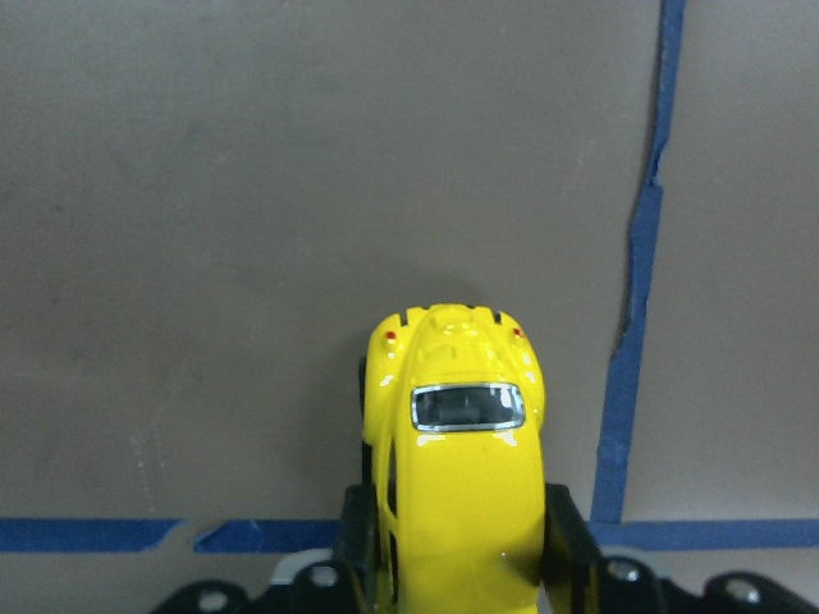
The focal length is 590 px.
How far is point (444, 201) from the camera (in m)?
0.162
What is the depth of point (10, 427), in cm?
15.5
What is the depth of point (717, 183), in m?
0.171
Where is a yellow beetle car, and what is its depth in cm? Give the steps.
Location: (453, 393)
Edge pixels: (371, 459), (540, 459)
Size in the image = 540 - 371 = 169 px
Physical size: about 4.1 cm
Distance from the camera = focal length * physical size / size in the image = 590 * 4.1 / 169 = 14.3 cm
